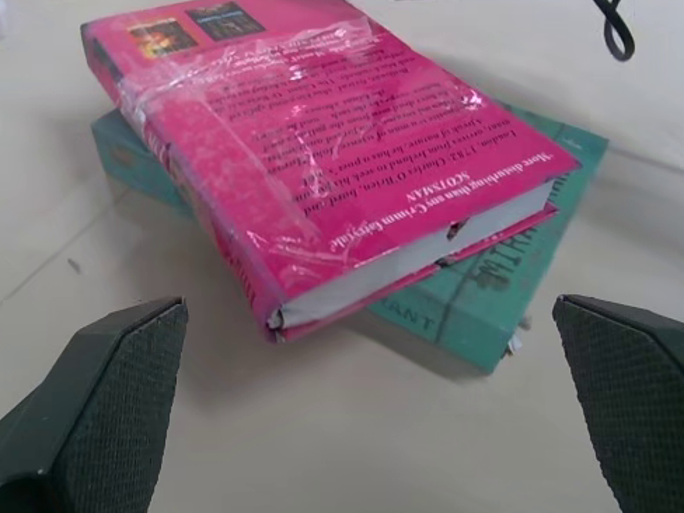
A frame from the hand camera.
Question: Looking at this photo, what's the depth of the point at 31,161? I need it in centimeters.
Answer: 30.7 cm.

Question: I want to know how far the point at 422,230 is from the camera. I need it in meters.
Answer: 0.205 m.

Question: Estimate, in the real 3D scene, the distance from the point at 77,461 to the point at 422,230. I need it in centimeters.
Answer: 16.1 cm.

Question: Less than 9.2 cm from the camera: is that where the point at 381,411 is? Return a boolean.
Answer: False

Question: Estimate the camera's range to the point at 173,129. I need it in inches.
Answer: 9.3 in.

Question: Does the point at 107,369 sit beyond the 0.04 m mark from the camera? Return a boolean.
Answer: True

